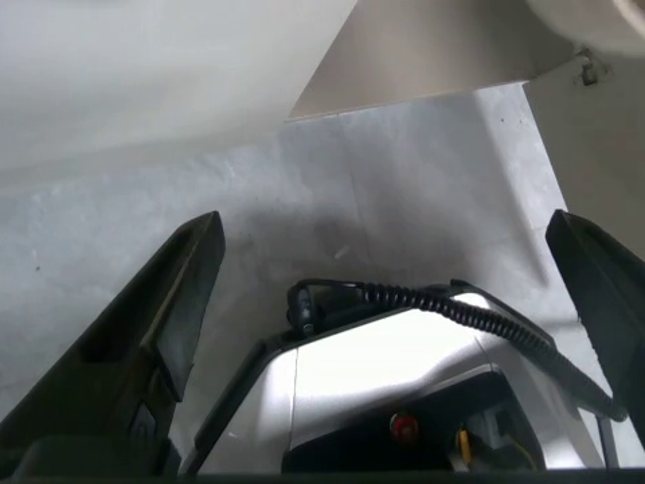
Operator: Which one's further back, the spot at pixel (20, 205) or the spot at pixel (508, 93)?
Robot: The spot at pixel (508, 93).
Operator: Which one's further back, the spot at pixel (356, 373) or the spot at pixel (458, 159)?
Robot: The spot at pixel (458, 159).
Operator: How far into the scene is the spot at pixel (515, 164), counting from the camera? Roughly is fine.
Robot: Roughly 74 cm from the viewpoint.
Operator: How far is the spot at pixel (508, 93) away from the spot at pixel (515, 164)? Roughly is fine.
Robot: The distance is about 13 cm.
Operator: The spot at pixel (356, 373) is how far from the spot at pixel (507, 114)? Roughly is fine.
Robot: ~54 cm
